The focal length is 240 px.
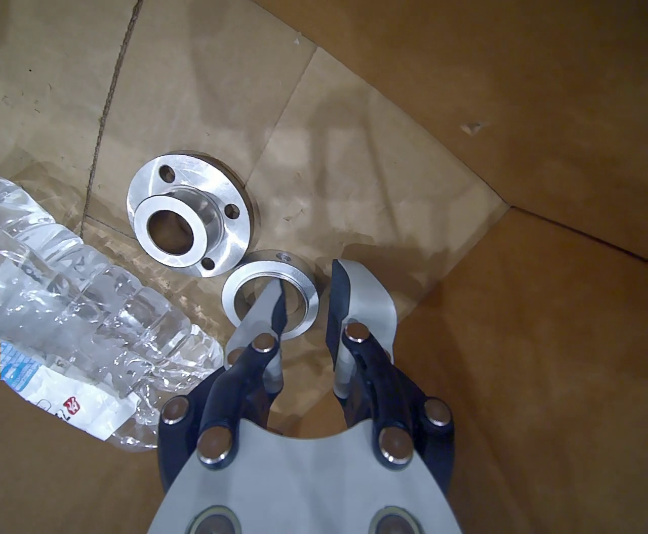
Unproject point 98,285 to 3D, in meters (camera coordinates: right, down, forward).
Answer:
(-0.092, 0.008, 0.100)

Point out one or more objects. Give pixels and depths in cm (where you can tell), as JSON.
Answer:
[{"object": "ring", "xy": [269, 265]}, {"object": "flange", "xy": [188, 220], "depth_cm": 9.8}, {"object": "bottle", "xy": [76, 303], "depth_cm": 9.7}]

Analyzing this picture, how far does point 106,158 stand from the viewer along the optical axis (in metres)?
0.102

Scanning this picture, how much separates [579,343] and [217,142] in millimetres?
147

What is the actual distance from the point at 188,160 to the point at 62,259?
64mm

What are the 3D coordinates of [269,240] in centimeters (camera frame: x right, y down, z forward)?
(-2.5, -1.2, 12.3)

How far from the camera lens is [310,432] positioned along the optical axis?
17.1cm

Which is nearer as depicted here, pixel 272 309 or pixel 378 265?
pixel 272 309

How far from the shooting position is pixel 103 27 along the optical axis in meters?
0.080

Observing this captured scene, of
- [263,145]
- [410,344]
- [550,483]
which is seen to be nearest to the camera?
[550,483]

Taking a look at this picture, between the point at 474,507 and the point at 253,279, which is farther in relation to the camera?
the point at 253,279

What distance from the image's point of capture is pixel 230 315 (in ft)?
0.437

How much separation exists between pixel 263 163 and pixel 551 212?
4.69 inches

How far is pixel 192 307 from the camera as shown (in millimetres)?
142

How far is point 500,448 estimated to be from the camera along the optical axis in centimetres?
7.5

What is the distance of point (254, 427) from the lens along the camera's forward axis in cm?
6.0

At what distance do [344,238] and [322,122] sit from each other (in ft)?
0.173

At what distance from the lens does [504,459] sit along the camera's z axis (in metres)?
0.072
